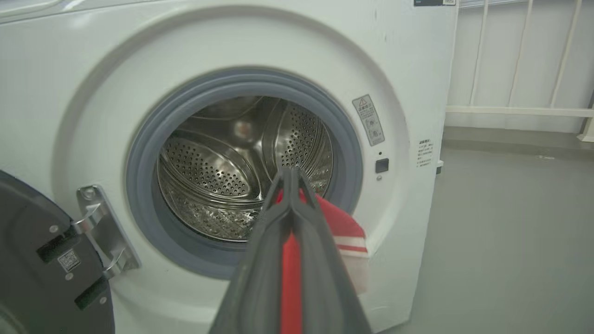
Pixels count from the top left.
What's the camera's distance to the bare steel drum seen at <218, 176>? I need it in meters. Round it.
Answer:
0.73 m
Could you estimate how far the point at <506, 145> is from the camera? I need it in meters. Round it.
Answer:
1.31 m
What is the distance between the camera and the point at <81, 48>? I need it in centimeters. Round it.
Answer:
21 cm
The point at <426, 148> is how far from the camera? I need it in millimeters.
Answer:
360 mm
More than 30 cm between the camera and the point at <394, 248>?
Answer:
Yes
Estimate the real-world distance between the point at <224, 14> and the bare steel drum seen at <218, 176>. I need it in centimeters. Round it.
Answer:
56 cm
